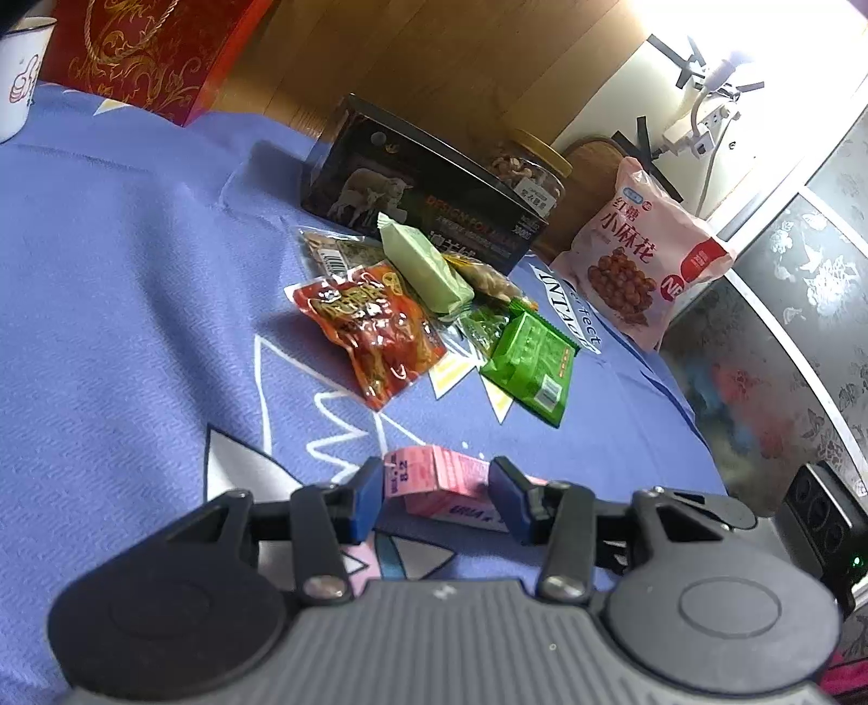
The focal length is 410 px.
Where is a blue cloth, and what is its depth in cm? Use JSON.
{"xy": [149, 324], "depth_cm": 13.2}
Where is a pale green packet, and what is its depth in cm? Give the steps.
Location: (441, 287)
Endpoints: (378, 218), (460, 309)
Size in the image = √((460 - 378)² + (309 - 218)²) = 122 px
Actual size ≈ 8.0 cm
Depth = focal length · actual size / size in the image = 410 · 8.0 / 122 = 26.9 cm
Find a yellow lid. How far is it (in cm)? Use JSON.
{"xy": [522, 138], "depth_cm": 42.2}
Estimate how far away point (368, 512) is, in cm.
10.8
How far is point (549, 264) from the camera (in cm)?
62.1
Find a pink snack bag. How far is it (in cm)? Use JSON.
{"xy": [643, 250], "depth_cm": 51.7}
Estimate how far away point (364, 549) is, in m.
0.14
